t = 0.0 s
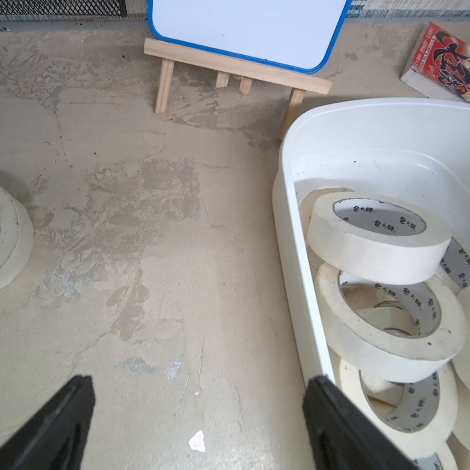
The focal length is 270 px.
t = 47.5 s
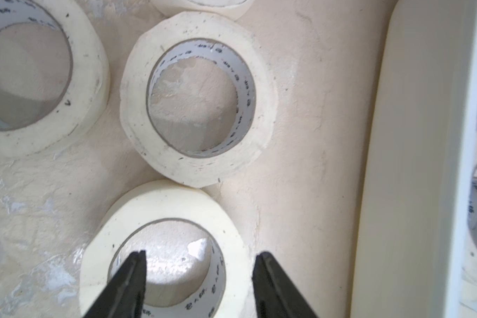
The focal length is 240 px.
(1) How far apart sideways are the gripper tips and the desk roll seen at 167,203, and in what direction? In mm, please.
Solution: left: 24
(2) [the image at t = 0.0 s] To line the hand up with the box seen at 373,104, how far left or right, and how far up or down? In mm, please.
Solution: right: 191 / up: 73
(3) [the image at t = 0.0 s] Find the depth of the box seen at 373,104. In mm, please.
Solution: 304
